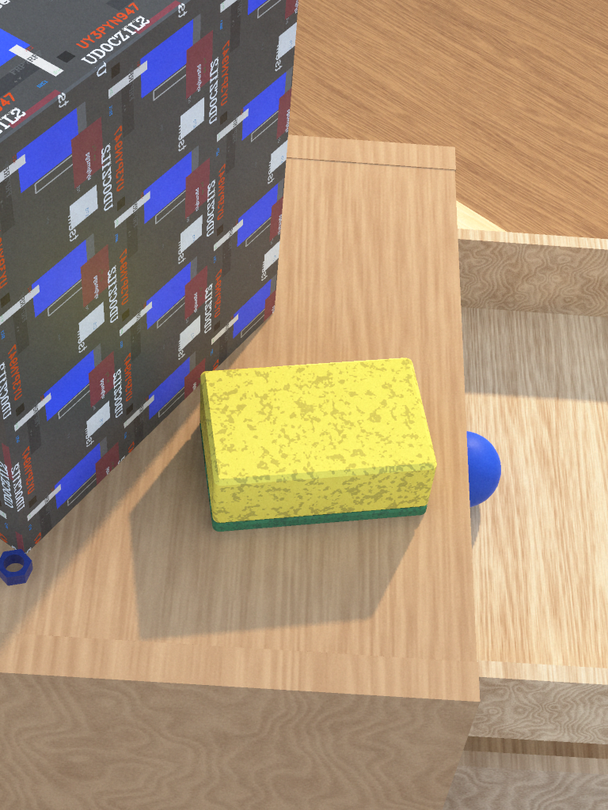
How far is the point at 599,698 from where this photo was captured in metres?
0.649

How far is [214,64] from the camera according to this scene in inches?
21.38

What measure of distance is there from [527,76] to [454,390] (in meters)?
2.486

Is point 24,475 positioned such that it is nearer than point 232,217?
Yes

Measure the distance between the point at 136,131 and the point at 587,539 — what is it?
34.8cm

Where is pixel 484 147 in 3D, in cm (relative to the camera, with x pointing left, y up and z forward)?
(-35.5, 50.8, 290.9)

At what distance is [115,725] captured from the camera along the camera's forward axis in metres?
0.621

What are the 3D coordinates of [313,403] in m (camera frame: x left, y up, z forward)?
(-0.004, 0.001, 0.635)

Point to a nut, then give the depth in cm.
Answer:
(12, 559), 61.6 cm

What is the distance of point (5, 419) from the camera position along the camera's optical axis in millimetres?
548

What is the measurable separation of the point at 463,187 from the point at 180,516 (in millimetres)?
2272

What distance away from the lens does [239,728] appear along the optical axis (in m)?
0.619

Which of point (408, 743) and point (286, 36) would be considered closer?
point (286, 36)

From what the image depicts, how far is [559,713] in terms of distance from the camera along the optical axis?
0.661m

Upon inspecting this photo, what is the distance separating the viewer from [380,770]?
25.46 inches

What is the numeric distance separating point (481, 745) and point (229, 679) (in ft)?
0.755

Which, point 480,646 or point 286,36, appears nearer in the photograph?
point 286,36

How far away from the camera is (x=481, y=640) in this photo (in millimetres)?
710
